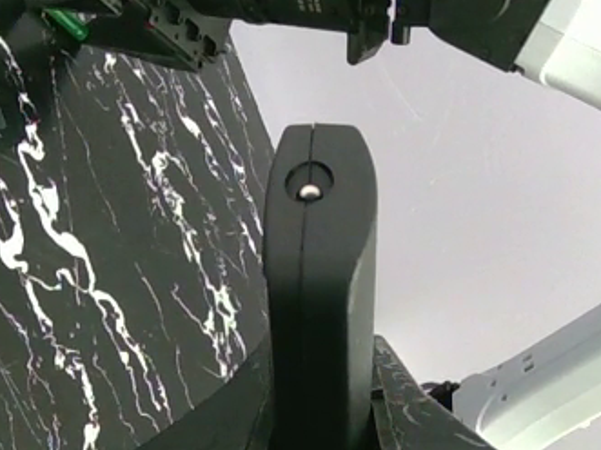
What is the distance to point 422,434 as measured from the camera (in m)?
0.09

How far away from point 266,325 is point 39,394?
0.907 feet

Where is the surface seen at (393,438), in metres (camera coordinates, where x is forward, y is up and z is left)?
(0.088, -0.027, -0.012)

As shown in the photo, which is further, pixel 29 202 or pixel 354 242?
pixel 29 202

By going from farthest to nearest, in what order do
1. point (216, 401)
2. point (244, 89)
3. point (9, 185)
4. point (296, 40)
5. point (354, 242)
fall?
point (296, 40), point (244, 89), point (9, 185), point (216, 401), point (354, 242)

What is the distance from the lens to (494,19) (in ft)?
1.14

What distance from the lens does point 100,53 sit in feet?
1.65

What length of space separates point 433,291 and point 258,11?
0.51 meters

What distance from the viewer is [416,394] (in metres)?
0.10

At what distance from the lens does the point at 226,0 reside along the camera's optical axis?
39.3cm

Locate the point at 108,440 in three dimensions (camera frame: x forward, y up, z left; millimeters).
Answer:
(370, -113, 101)

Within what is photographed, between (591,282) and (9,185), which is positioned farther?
(591,282)

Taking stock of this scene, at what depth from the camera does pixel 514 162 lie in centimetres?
76.9

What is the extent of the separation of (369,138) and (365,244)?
0.74 m

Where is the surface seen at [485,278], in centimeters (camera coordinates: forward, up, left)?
(80.4, -6.2, -21.3)

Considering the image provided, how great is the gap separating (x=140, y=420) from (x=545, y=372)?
10.28 inches

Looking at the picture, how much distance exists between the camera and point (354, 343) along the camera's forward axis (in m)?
0.08

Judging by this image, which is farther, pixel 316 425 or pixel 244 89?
pixel 244 89

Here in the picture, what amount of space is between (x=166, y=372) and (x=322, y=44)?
1.570ft

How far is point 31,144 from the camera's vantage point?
39.9 cm

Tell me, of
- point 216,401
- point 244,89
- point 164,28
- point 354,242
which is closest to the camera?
point 354,242

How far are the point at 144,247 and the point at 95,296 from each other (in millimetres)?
70

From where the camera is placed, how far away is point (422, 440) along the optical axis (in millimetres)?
88
